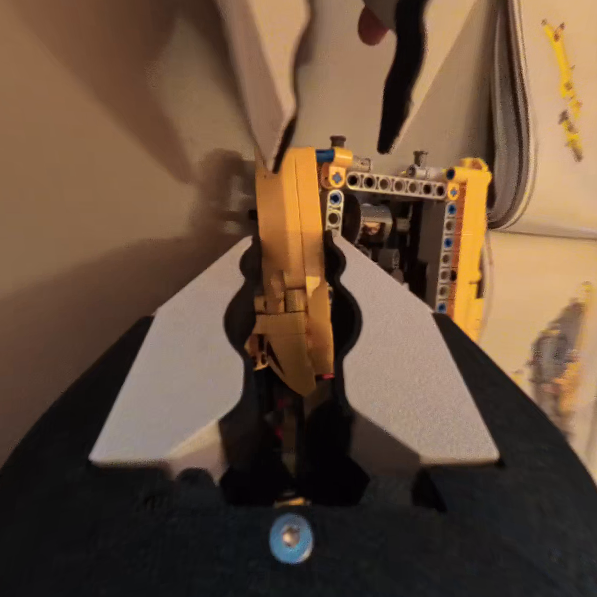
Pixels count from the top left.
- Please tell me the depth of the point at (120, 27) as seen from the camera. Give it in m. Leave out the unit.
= 0.140
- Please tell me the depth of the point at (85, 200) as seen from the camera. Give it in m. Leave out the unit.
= 0.148
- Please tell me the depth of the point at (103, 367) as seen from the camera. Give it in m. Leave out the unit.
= 0.081
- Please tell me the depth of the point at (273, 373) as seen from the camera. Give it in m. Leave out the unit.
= 0.156
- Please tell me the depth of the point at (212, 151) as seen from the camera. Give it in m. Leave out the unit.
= 0.166
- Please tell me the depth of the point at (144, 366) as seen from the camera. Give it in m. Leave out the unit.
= 0.081
